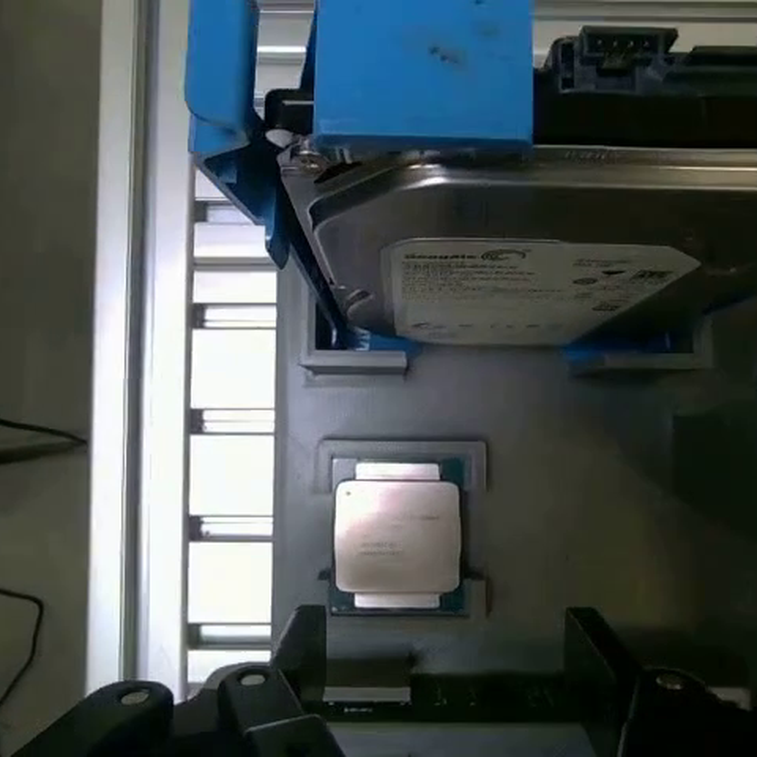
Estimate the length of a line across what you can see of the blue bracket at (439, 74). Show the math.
Physical size ≈ 2.6 cm
Edges: (308, 74), (532, 74)
Size in pixels = 532 - 308 = 224 px
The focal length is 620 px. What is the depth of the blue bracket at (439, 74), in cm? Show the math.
Depth = focal length * physical size / size in pixels = 620 * 2.6 / 224 = 7.2 cm
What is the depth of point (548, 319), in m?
0.168
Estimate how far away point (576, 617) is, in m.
0.123
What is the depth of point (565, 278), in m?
0.126
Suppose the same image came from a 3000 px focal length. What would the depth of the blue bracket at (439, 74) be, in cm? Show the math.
Depth = focal length * physical size / size in pixels = 3000 * 2.6 / 224 = 34.8 cm
